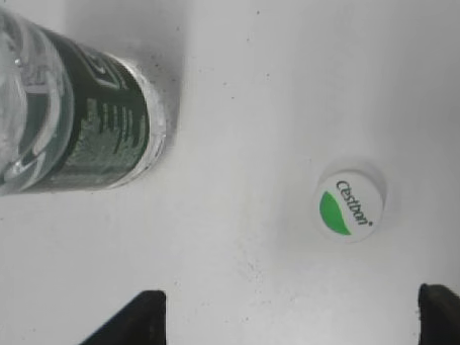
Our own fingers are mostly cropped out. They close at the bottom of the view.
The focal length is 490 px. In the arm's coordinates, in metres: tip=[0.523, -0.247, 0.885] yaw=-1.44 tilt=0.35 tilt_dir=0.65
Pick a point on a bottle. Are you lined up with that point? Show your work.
Bottle: at (67, 116)
Spot straight below the gripper: (330, 251)
Gap right in the picture ≈ -0.075 m
Gap up in the picture ≈ 0.054 m
Picture right, in the arm's axes = (cos(yaw), sin(yaw)) = (cos(-1.44), sin(-1.44)) = (0.130, -0.991)
Picture up, in the arm's axes = (-sin(yaw), cos(yaw)) = (0.991, 0.130)
Move = gap right × picture right + gap up × picture up = -0.075 × (0.130, -0.991) + 0.054 × (0.991, 0.130) = (0.044, 0.081) m
Goal = tip + move = (0.523, -0.247) + (0.044, 0.081) = (0.567, -0.166) m
Length of the move = √(0.044² + 0.081²) = 0.092 m
Lined up (within 0.02 m)? 0.092 ≥ 0.02, so no
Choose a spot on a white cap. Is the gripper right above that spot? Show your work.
White cap: at (348, 197)
Spot straight below the gripper: (330, 251)
Gap right in the picture ≈ 0.008 m
Gap up in the picture ≈ 0.026 m
Picture right, in the arm's axes = (cos(yaw), sin(yaw)) = (cos(-1.44), sin(-1.44)) = (0.130, -0.991)
Picture up, in the arm's axes = (-sin(yaw), cos(yaw)) = (0.991, 0.130)
Move = gap right × picture right + gap up × picture up = 0.008 × (0.130, -0.991) + 0.026 × (0.991, 0.130) = (0.027, -0.005) m
Goal = tip + move = (0.523, -0.247) + (0.027, -0.005) = (0.550, -0.252) m
Length of the move = √(0.027² + (-0.005)²) = 0.027 m
Lined up (within 0.02 m)? 0.027 ≥ 0.02, so no
